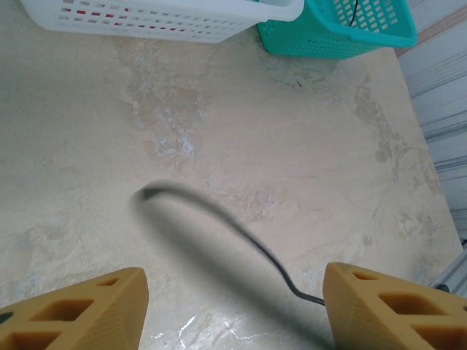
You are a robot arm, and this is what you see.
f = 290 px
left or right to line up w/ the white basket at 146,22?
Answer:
Left
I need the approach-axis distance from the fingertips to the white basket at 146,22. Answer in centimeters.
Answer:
Roughly 20.9 cm
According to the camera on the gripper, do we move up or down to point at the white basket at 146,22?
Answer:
Up
